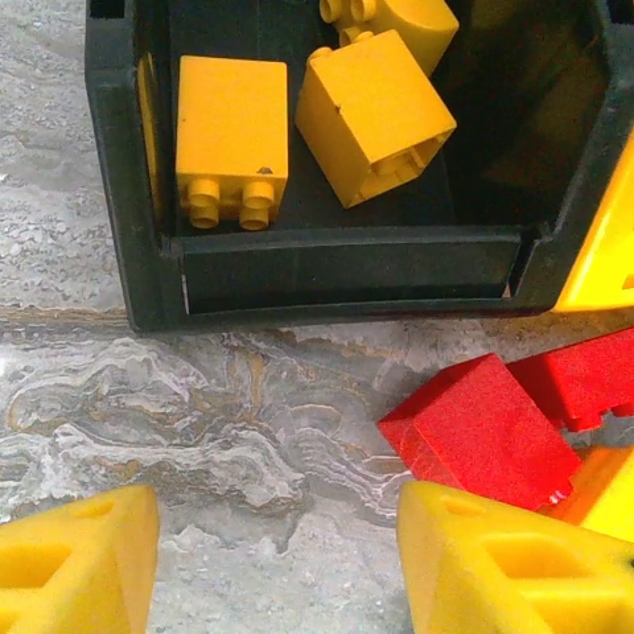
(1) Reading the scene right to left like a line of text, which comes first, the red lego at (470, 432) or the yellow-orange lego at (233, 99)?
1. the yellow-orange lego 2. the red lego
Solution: 2
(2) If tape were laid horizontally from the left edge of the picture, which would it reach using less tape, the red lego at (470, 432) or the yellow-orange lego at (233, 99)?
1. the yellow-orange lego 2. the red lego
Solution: 1
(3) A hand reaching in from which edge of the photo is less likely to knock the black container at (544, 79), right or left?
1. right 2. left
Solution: 2
